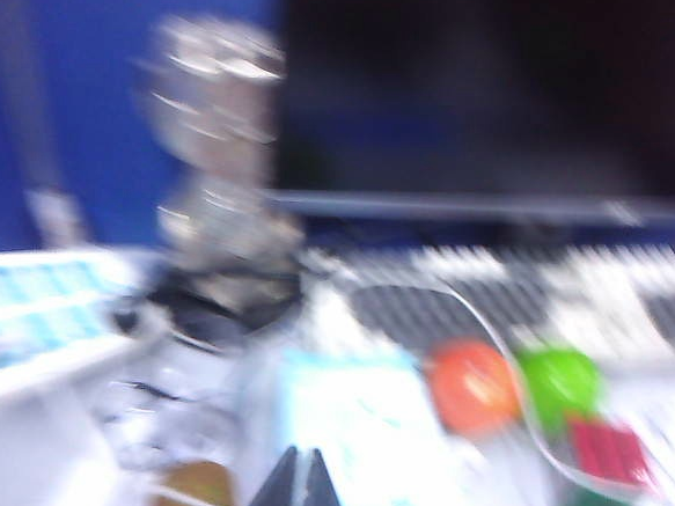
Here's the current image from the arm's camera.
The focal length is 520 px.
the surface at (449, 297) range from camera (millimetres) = 535
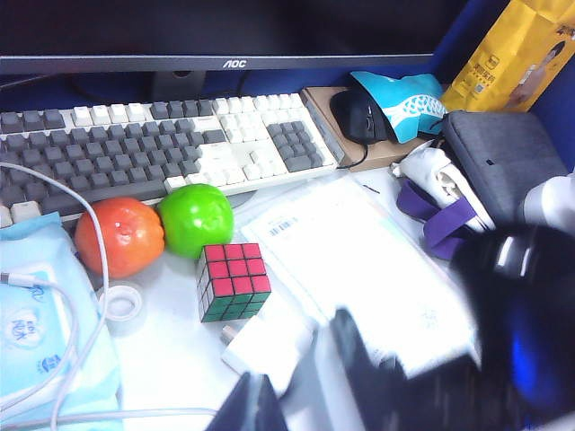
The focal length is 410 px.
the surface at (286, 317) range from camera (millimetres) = 448
